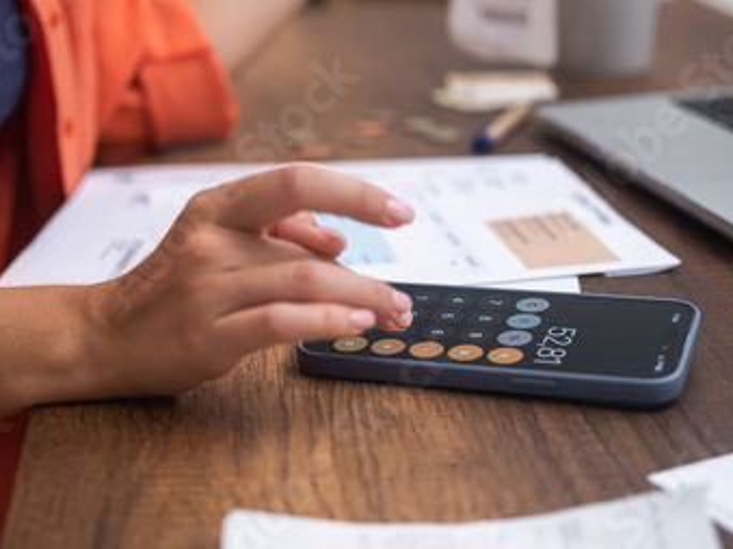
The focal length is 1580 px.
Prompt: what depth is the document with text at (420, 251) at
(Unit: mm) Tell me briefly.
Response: 713 millimetres, roughly.

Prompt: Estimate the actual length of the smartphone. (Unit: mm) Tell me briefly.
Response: Roughly 150 millimetres.

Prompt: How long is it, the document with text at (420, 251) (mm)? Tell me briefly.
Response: Roughly 311 millimetres at its longest.

